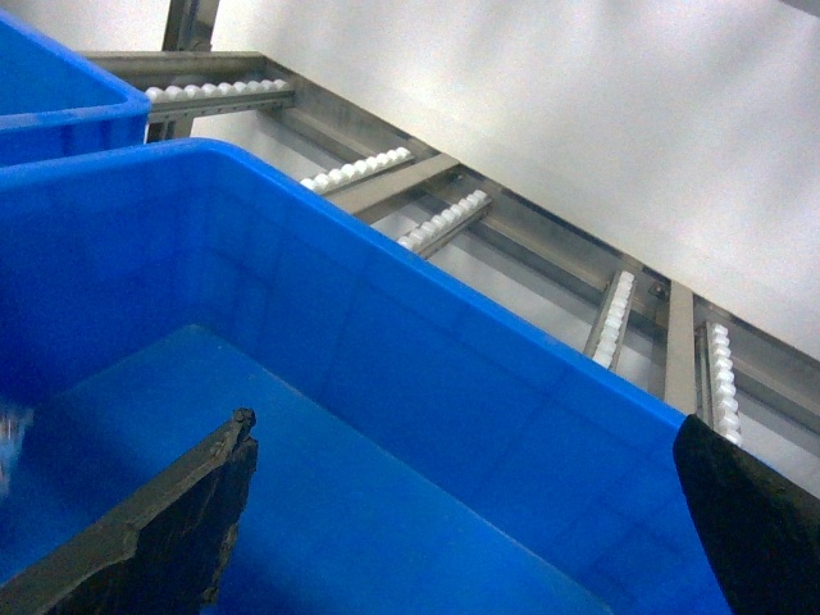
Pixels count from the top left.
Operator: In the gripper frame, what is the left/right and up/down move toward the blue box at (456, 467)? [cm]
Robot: right: 1.5 centimetres, then down: 20.6 centimetres
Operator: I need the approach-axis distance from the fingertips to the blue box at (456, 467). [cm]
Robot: 18.4 centimetres
